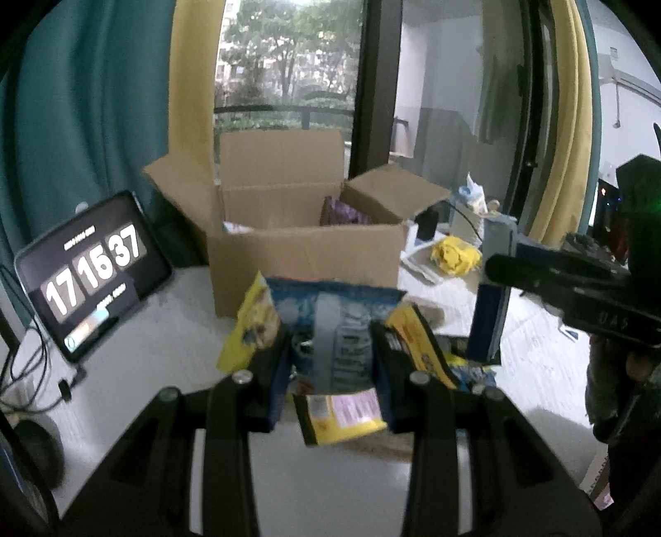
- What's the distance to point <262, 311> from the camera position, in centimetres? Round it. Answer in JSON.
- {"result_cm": 24}
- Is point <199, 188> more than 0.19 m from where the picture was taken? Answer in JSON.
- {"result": true}
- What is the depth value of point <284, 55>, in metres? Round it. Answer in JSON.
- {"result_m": 0.39}
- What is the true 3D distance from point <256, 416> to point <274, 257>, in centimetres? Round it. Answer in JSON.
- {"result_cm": 24}
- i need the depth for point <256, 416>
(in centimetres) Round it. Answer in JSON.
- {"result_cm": 6}
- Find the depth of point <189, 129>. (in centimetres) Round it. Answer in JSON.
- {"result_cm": 34}
